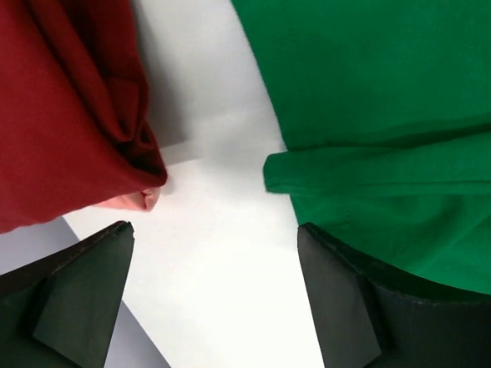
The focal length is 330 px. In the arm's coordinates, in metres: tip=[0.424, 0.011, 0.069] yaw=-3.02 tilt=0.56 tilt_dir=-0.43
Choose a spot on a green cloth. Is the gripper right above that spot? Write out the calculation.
Green cloth: pixel (377, 69)
Spot straight below the gripper: (256, 173)
Error right in the image ≈ 0.050 m
Error up in the image ≈ 0.065 m
Image right, in the arm's axes = (cos(yaw), sin(yaw)) = (cos(-3.02), sin(-3.02)) = (-0.993, -0.121)
Image up, in the arm's axes = (-sin(yaw), cos(yaw)) = (0.121, -0.993)
Move = error right × image right + error up × image up = 0.050 × (-0.993, -0.121) + 0.065 × (0.121, -0.993) = (-0.042, -0.071) m
New position = tip + move = (0.424, 0.011) + (-0.042, -0.071) = (0.382, -0.060) m
Distance to move = √((-0.042)² + (-0.071)²) = 0.082 m
Lined up (within 0.02 m)? 0.082 ≥ 0.02, so no
